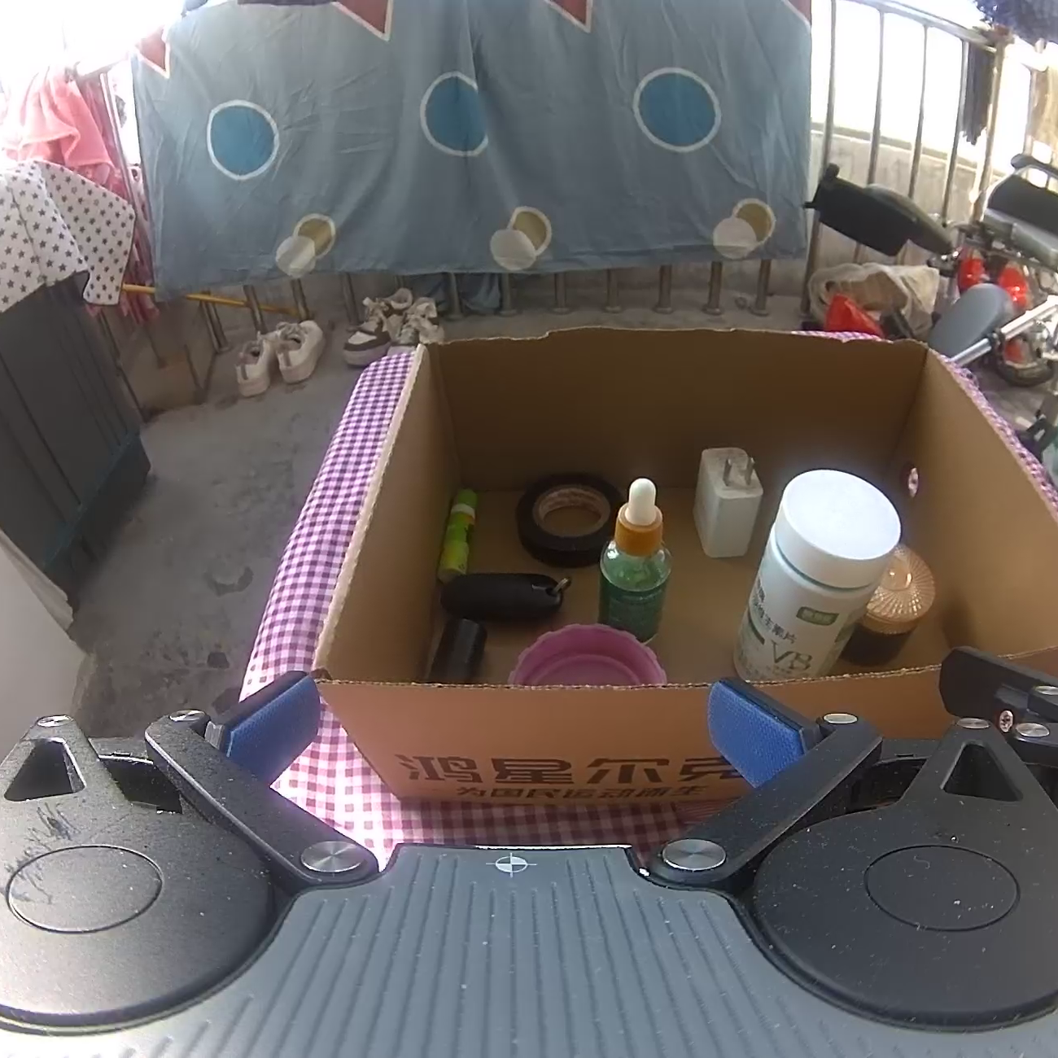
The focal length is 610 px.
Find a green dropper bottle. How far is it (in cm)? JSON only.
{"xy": [633, 570], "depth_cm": 26.5}
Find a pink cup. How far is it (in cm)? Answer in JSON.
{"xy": [584, 664], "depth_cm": 28.5}
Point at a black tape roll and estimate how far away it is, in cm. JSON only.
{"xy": [566, 519], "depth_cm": 36.1}
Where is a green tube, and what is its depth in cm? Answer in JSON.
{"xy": [459, 534], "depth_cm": 35.2}
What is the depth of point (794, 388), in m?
0.319
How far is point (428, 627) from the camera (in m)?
0.306
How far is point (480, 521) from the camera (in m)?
0.373
